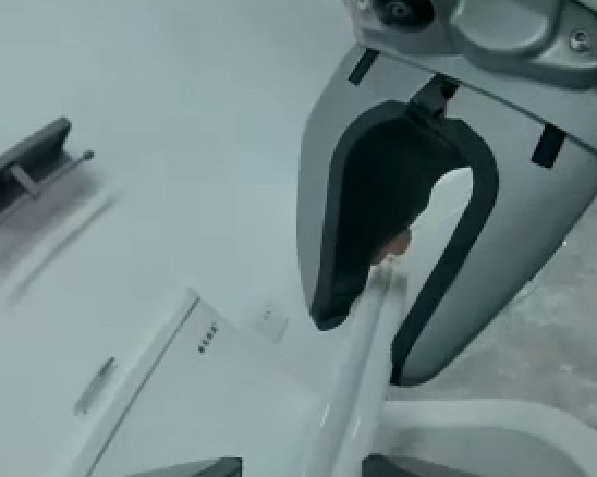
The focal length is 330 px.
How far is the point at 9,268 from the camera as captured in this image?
484 mm

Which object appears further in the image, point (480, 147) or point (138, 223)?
point (138, 223)

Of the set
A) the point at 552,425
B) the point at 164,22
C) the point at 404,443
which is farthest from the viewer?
the point at 164,22

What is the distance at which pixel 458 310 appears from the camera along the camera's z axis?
8.7cm

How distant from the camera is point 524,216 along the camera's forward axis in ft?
0.245

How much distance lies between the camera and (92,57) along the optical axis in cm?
75.7

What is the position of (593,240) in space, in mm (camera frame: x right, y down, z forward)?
(919, -26, 826)

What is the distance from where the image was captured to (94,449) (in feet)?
0.915

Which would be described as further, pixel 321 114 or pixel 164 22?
pixel 164 22

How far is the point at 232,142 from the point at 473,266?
981mm

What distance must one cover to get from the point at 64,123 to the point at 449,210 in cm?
84.2

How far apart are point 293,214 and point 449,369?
682 mm

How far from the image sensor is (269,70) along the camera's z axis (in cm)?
127.7

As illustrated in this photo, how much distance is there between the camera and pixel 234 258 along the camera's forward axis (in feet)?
2.744

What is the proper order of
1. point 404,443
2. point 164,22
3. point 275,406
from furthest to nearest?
point 164,22
point 275,406
point 404,443

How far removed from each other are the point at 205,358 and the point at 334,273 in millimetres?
346

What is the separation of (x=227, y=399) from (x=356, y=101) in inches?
16.43

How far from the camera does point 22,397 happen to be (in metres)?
0.419

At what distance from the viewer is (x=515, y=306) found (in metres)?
0.875

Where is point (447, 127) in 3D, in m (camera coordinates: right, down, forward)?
(0.044, -0.034, 0.093)

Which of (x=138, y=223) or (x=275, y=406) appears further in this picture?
(x=138, y=223)

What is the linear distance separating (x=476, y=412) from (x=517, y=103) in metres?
0.402

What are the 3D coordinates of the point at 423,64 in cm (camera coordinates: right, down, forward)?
(3.9, -5.6, 9.7)
